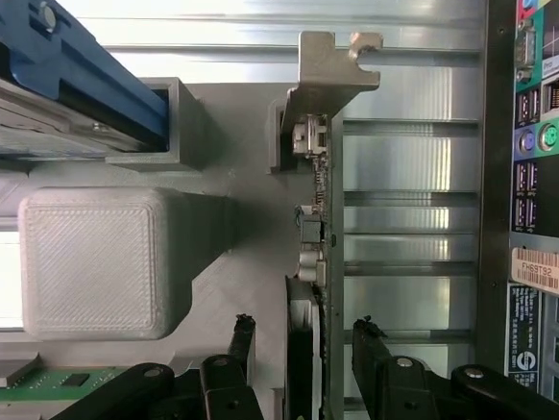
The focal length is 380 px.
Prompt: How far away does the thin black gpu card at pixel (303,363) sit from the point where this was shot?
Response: 133 millimeters

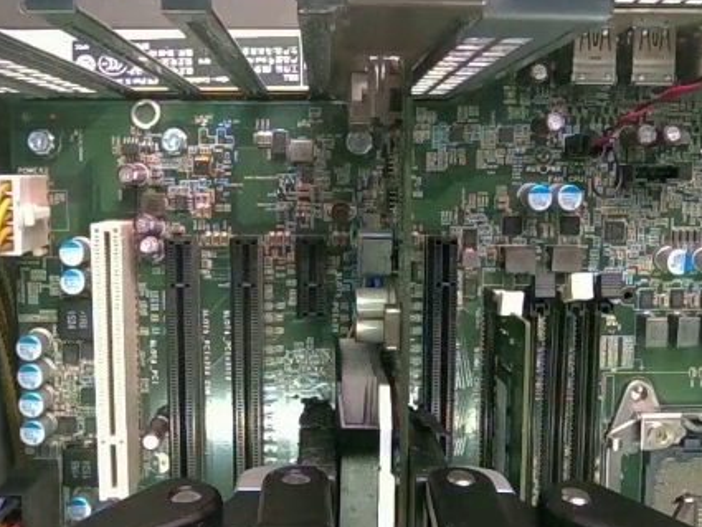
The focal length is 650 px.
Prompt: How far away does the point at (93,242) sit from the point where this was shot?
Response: 193 millimeters

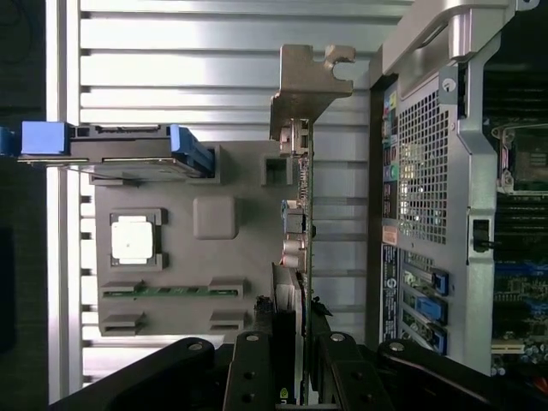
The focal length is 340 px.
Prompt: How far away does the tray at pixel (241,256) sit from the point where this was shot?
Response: 364 millimeters

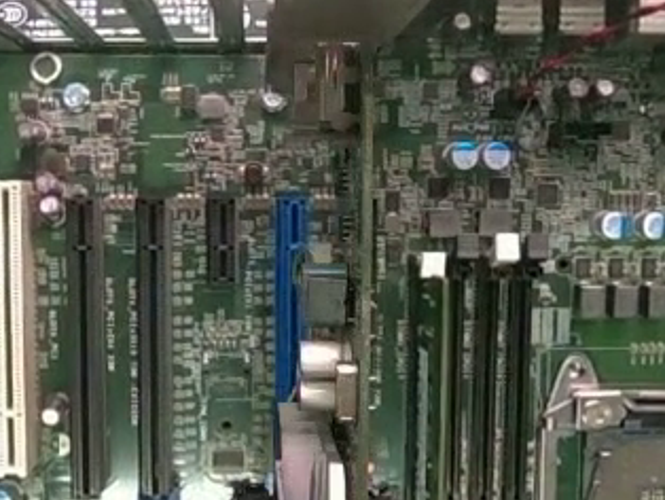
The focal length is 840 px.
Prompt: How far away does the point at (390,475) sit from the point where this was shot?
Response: 257 millimeters

